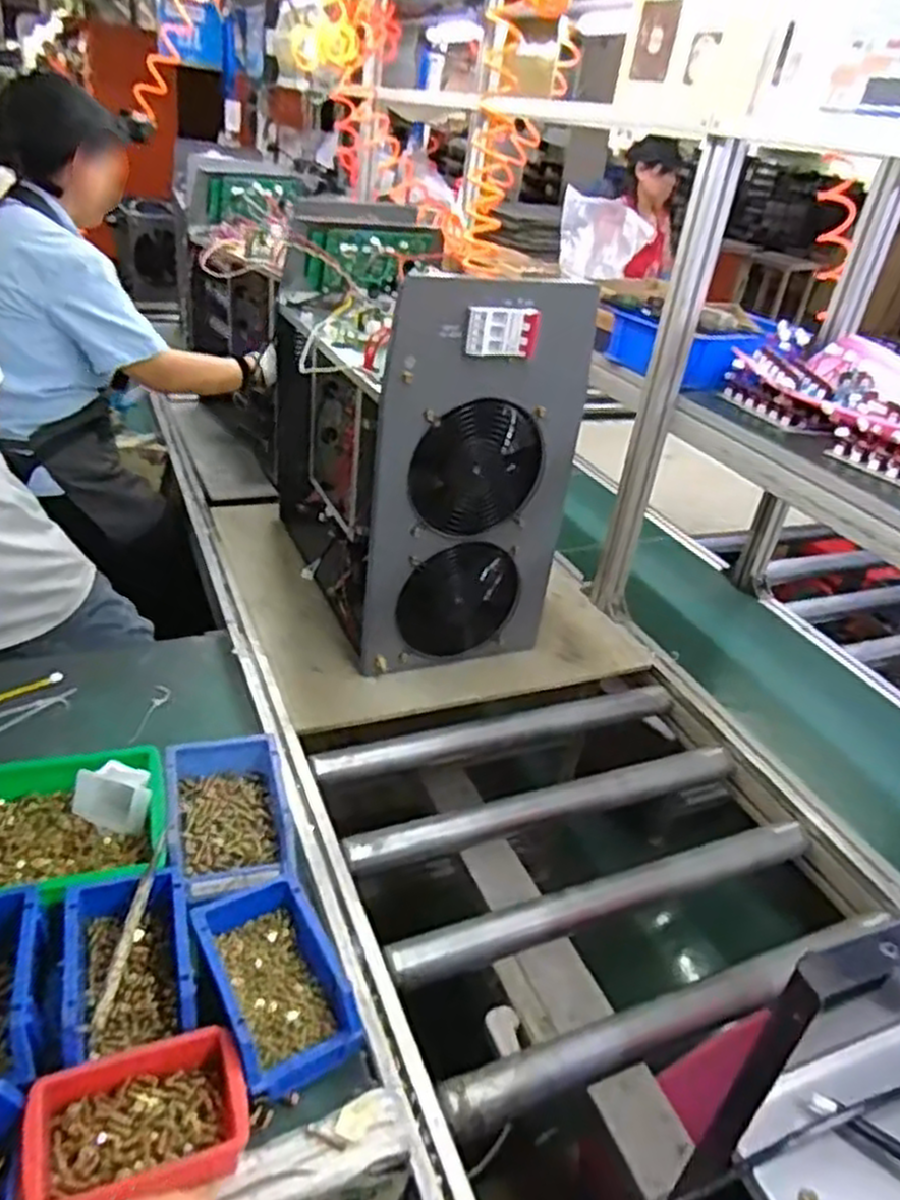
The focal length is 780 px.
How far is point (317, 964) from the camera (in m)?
0.669
